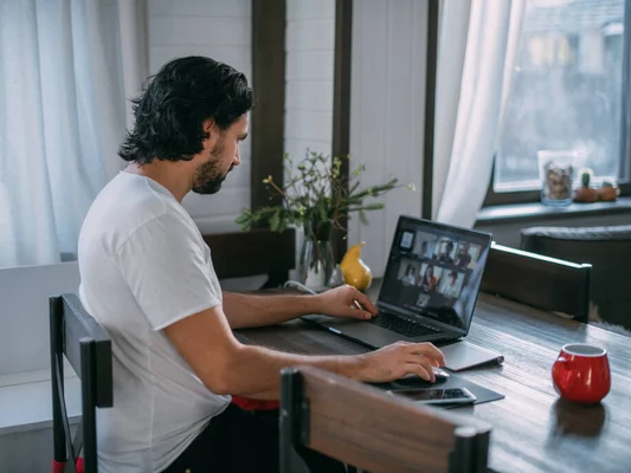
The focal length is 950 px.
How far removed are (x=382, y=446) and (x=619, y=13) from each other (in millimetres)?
3360

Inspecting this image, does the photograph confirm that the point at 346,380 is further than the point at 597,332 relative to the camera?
No

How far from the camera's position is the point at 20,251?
8.73 feet

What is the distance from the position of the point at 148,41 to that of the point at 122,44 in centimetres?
12

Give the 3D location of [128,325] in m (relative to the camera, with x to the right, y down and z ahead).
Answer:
(-0.35, 0.17, 1.77)

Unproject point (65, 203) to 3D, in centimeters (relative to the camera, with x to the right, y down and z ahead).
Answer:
(-71, -9, 271)

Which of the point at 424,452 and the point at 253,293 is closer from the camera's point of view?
the point at 424,452

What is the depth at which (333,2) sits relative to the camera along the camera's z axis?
2844 mm

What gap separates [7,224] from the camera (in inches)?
103

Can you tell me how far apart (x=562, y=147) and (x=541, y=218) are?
46cm

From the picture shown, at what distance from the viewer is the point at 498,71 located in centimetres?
333

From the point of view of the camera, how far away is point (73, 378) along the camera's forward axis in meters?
2.74

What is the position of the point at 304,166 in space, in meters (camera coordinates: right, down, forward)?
(-0.03, -0.22, 2.94)

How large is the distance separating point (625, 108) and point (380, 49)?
5.76 ft

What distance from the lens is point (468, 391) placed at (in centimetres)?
179

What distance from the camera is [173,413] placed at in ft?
6.00

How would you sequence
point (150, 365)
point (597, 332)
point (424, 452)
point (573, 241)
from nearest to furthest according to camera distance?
point (424, 452) → point (150, 365) → point (597, 332) → point (573, 241)

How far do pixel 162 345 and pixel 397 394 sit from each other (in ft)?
1.46

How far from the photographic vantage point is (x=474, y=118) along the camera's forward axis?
11.0 feet

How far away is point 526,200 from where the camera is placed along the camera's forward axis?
397cm

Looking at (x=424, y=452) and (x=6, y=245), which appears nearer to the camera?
(x=424, y=452)

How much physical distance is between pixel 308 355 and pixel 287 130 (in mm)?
1231

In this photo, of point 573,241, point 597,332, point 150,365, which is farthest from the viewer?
point 573,241
